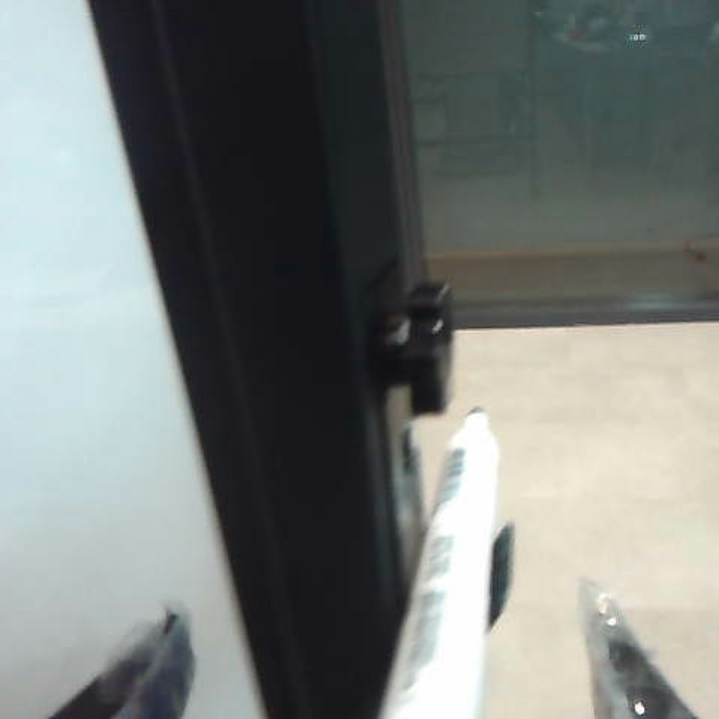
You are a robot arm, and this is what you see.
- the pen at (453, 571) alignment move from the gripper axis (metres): right by 0.01, down by 0.03
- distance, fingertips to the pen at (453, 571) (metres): 0.04
